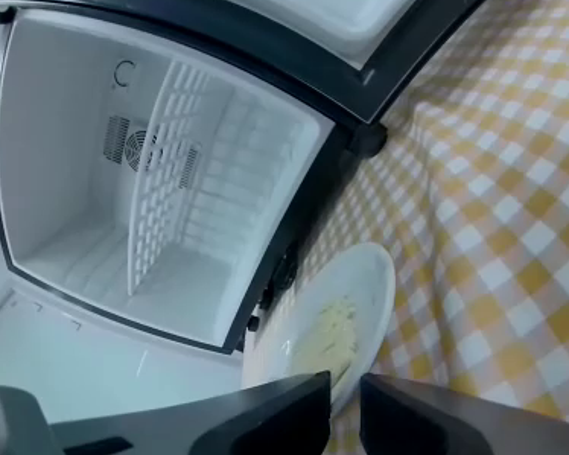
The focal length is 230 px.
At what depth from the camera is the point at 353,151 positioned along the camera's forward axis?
21.7cm

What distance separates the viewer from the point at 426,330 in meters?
0.079

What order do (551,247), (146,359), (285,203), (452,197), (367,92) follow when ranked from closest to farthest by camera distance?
1. (551,247)
2. (452,197)
3. (367,92)
4. (285,203)
5. (146,359)

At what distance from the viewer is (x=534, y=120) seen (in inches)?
2.30

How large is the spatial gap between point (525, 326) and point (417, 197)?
9.6cm

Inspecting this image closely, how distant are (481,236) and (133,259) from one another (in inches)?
16.14

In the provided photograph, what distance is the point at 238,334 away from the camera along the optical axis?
0.348m

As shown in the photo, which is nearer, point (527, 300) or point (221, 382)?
point (527, 300)

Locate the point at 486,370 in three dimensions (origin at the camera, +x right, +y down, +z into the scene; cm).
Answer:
(6.1, 4.4, 4.5)

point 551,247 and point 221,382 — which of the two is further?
point 221,382

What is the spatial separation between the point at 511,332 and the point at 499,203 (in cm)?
5.1

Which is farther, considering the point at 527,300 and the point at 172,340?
the point at 172,340

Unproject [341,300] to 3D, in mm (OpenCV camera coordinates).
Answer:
(38, 51, 150)

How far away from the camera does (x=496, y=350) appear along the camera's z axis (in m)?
0.045

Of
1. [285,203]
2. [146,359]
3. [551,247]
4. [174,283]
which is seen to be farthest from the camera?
[146,359]

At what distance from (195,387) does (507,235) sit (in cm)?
166.2

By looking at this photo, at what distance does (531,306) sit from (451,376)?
3.8 cm

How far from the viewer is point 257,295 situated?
0.309m

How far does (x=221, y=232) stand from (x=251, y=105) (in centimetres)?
25.1

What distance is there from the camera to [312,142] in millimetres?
221

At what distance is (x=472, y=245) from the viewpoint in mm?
69

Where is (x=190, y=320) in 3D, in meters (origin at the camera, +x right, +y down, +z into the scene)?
(-0.166, 0.152, 0.377)

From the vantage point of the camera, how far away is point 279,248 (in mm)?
274
